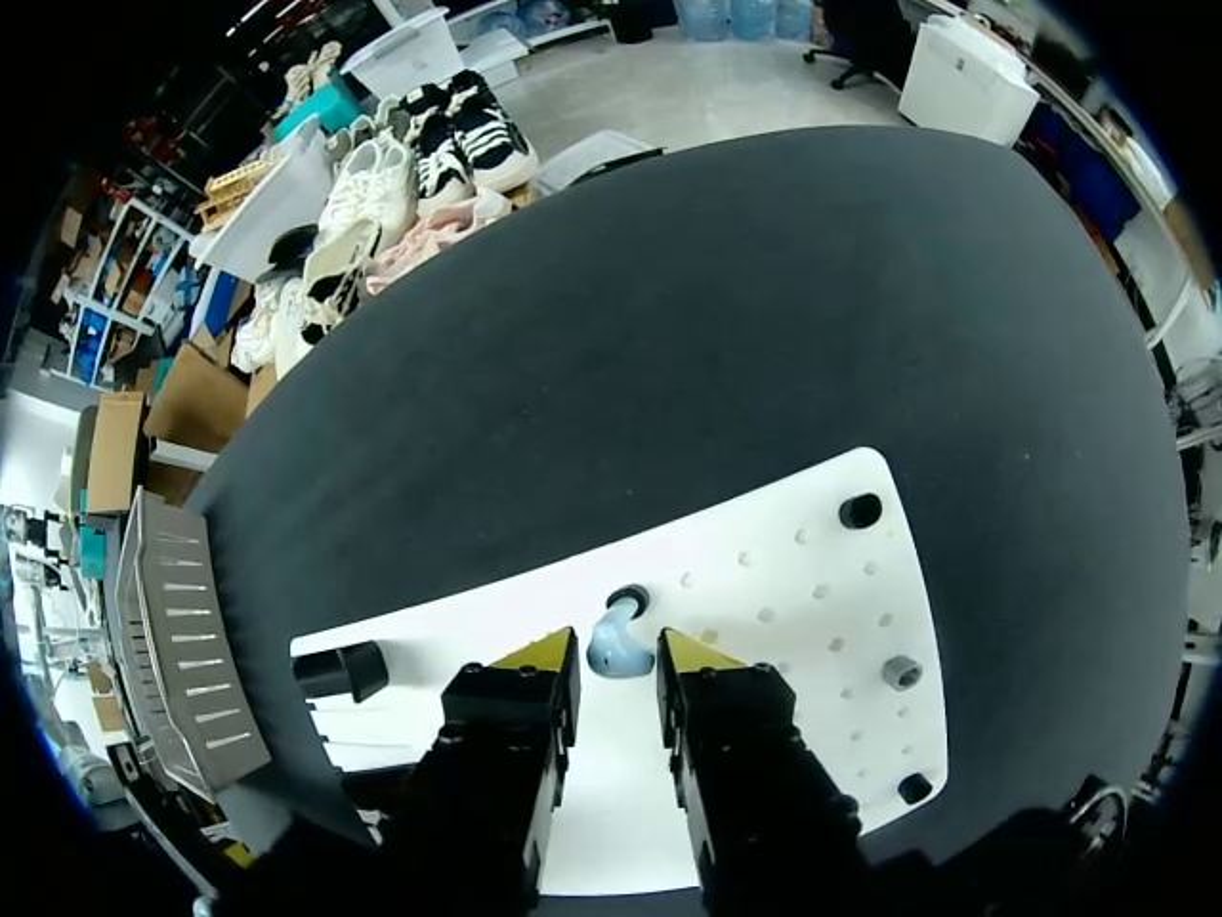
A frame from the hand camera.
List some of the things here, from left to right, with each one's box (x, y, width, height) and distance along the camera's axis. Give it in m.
- white perforated board: [290, 449, 657, 445]; 0.118 m
- white sneaker: [363, 134, 53, 118]; 0.475 m
- white storage box: [535, 130, 122, 67]; 1.074 m

